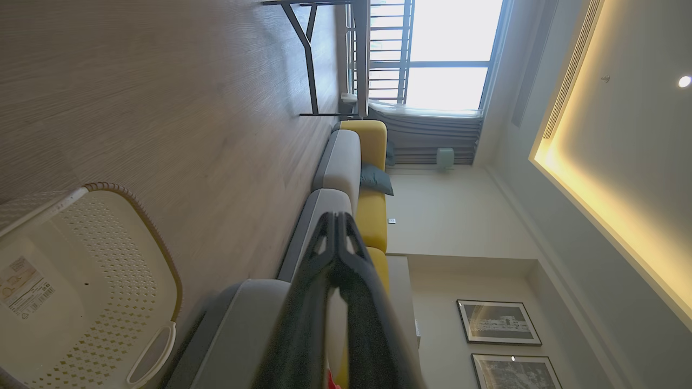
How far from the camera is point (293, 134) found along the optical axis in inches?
64.22

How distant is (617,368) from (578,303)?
488mm

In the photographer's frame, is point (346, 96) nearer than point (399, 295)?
No

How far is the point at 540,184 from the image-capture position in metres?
2.708

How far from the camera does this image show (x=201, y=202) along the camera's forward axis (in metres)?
0.783

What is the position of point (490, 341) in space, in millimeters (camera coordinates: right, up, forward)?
(1206, -1279, 2109)

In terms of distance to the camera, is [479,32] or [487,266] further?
[479,32]

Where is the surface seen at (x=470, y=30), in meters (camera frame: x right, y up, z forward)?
(1.528, 1.869, 3.109)

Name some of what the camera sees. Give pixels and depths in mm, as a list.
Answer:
- basket (97, 291): 456 mm

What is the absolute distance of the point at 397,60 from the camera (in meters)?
3.411

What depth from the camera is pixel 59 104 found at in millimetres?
411

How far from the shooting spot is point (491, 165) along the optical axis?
12.229ft

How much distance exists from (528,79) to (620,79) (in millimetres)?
1210

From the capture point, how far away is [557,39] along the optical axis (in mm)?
2502

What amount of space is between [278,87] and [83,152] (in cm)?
104.4

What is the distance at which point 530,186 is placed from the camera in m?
2.860

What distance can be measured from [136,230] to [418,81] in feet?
12.050
